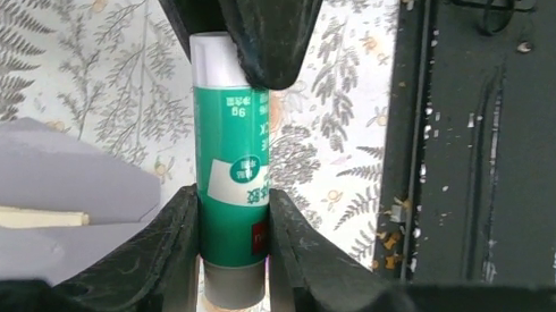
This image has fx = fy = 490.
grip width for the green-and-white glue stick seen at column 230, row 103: 1.8 centimetres
